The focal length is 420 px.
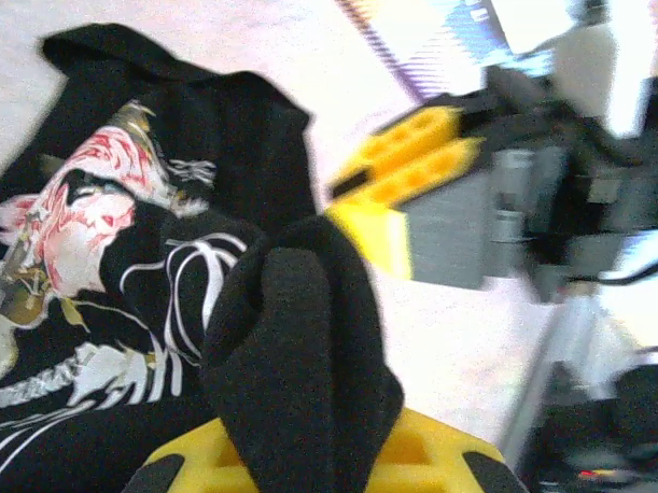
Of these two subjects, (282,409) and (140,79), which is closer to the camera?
(282,409)

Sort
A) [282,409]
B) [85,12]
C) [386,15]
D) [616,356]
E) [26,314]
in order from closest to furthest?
[282,409]
[26,314]
[85,12]
[616,356]
[386,15]

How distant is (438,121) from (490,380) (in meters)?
0.350

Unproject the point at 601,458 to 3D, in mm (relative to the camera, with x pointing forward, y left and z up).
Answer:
(386, -247, -192)

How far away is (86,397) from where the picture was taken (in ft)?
0.637

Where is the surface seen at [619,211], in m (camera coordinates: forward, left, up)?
(0.132, -0.090, 0.011)

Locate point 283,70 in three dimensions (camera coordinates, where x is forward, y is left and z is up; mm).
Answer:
(488, 52, 204)

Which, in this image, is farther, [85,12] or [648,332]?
[648,332]

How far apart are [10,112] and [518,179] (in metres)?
0.327

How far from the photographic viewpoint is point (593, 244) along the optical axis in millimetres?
140

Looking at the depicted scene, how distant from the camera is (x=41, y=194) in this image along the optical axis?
9.31 inches

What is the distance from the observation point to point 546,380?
49.2 centimetres

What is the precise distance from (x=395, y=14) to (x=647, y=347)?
0.659 meters

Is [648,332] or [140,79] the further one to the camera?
[648,332]

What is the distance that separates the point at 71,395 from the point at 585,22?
0.251m

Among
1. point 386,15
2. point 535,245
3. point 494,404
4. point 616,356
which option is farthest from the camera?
point 386,15

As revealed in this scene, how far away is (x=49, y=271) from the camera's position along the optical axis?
0.707ft

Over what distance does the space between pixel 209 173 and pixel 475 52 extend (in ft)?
1.647

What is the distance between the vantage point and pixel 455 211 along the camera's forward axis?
0.150 m

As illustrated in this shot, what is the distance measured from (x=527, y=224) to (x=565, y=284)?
2.7cm

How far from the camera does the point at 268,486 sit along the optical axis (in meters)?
0.057

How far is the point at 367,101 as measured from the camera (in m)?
0.562

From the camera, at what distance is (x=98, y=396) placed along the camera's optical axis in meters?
0.195
